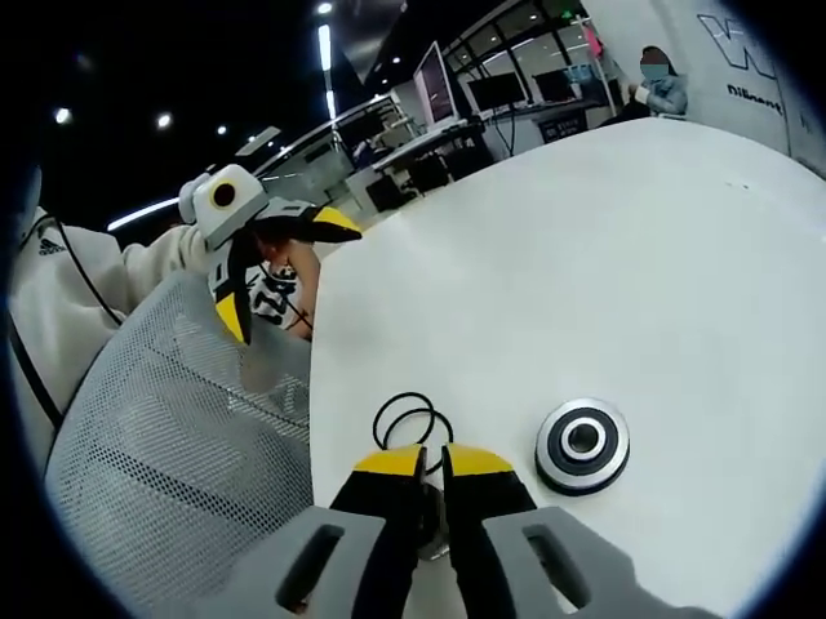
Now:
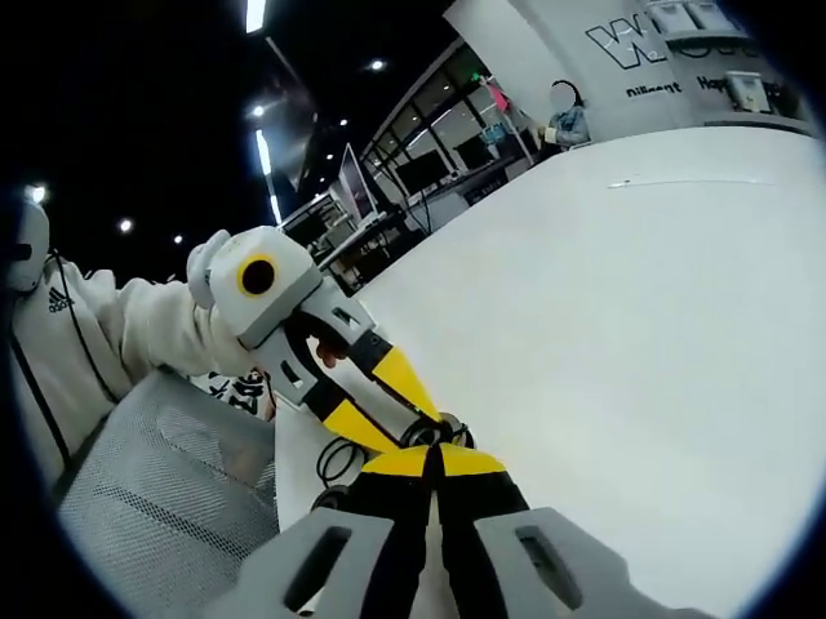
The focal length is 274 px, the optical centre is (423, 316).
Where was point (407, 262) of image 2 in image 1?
[488, 178]
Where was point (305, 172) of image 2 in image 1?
[375, 67]
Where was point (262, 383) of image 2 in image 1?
[295, 280]
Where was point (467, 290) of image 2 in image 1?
[583, 238]
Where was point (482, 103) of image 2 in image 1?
[571, 41]
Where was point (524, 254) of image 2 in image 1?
[647, 219]
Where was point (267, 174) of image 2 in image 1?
[326, 70]
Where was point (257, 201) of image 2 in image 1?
[311, 97]
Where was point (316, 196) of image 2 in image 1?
[376, 96]
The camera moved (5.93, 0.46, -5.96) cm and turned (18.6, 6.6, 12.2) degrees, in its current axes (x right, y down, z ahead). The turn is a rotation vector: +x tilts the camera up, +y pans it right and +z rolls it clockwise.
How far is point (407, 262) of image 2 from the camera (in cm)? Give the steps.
Same point in image 1: (488, 178)
Lens distortion: too large to triangulate
Depth by eye ~ 58.5 cm
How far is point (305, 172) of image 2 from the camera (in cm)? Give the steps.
Same point in image 1: (375, 67)
Lens distortion: too large to triangulate
Depth by eye ~ 77.3 cm
